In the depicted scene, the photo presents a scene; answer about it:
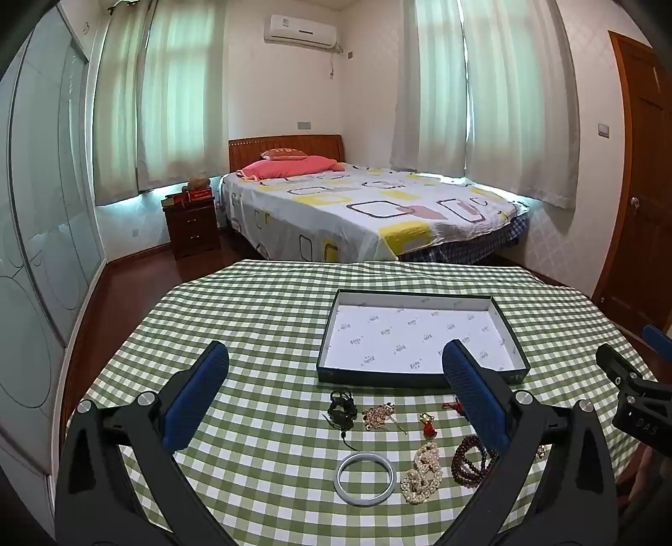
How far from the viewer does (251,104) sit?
7.068 feet

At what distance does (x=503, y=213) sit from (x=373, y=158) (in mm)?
1700

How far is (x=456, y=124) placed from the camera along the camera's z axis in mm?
1620

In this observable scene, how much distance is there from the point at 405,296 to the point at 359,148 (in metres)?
2.648

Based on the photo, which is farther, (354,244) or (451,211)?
(451,211)

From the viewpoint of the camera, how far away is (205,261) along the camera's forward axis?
1.935 metres

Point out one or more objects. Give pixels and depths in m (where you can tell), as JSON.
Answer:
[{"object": "black ornament", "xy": [341, 410], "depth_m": 0.311}, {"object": "green-and-white checked table", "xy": [261, 303], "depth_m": 0.541}, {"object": "dark red bead bracelet", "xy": [471, 460]}, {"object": "pearl strand", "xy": [422, 475]}, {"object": "dark nightstand", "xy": [191, 227], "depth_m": 1.929}, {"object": "shallow dark-rimmed box", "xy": [420, 376], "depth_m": 0.319}]

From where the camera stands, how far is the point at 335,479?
218mm

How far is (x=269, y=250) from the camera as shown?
4.713 ft

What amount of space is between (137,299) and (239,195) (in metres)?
1.068

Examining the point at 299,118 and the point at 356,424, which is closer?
the point at 356,424

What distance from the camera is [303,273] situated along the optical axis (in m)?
0.647

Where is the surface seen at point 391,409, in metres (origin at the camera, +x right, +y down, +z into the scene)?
(0.073, 0.184, 0.306)

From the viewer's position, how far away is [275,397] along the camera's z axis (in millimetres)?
328

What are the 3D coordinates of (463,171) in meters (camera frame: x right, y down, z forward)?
(1.017, -0.795, 1.788)

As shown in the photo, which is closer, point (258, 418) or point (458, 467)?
point (458, 467)

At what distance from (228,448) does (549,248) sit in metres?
2.037

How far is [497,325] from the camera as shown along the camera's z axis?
431 mm
